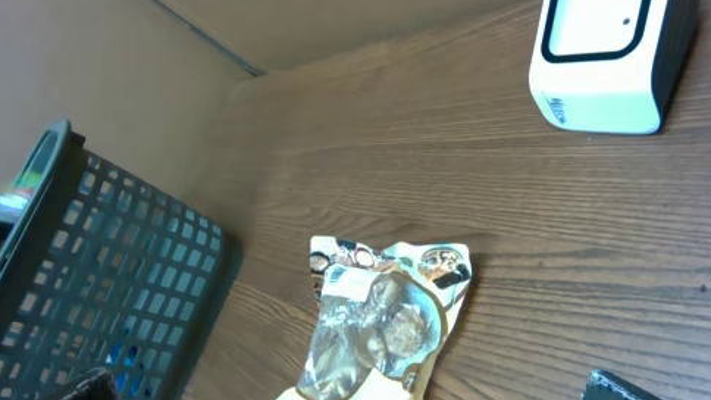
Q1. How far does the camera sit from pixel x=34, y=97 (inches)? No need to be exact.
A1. 34 inches

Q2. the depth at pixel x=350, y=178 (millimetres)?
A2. 588 millimetres

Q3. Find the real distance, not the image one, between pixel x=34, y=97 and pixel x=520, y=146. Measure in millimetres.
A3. 860 millimetres

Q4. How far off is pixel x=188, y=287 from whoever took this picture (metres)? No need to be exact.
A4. 0.64 metres

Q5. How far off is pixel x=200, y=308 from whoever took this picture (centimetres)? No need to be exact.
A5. 66 centimetres

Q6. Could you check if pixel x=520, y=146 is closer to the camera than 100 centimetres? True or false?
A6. True

